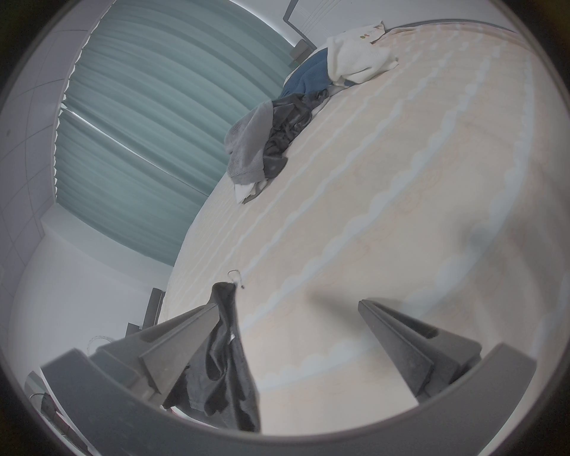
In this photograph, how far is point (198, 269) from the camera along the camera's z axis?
17.92 inches

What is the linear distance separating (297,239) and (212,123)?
155.4 cm

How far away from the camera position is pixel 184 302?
43.4cm

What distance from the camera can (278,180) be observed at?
29.0cm

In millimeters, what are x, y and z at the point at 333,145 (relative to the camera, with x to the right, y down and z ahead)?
(72, -121, 207)

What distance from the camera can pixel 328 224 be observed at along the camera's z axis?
151 millimetres

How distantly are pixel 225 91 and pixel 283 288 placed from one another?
63.23 inches

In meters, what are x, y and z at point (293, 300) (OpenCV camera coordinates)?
(0.009, 0.069, 0.139)

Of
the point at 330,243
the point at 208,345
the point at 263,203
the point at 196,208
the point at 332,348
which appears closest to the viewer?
the point at 332,348

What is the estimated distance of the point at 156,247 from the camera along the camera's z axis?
192.4cm

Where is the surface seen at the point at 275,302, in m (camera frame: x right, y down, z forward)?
(-0.010, 0.080, 0.155)

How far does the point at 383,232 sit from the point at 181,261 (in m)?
1.109

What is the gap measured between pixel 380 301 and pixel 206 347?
236 mm

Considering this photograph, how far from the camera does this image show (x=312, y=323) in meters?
0.114

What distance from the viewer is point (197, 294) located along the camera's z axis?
1.170 ft

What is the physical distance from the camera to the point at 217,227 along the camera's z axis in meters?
0.490

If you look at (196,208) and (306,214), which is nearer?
(306,214)

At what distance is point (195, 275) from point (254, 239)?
34.4cm

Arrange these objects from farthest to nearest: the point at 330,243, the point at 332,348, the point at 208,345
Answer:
the point at 208,345, the point at 330,243, the point at 332,348

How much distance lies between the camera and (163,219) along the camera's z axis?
1.680 metres

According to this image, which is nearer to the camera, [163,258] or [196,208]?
[196,208]

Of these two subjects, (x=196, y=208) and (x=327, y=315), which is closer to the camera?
(x=327, y=315)

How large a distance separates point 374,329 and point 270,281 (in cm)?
12.8
